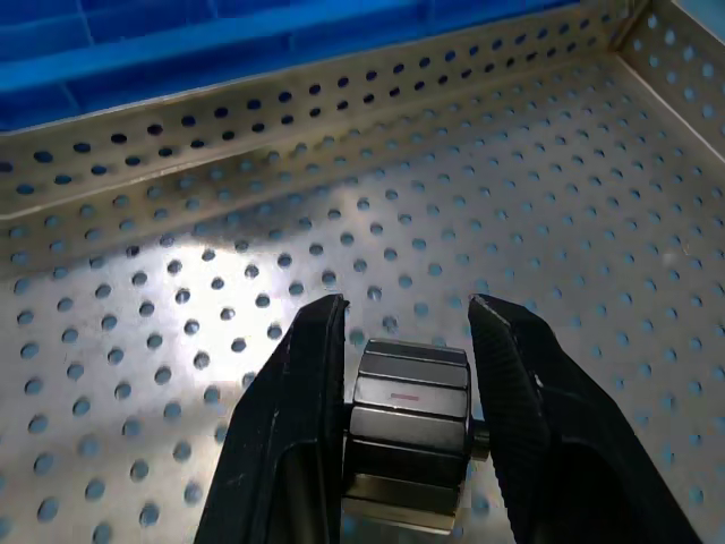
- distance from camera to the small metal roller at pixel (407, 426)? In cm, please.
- 8.4 cm
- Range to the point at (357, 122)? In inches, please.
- 9.3 in
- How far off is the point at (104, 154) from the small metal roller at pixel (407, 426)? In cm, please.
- 17.9 cm
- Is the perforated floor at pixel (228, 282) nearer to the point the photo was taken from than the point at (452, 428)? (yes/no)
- No
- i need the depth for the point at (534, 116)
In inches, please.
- 9.8 in
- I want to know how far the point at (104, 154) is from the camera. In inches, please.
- 7.6 in
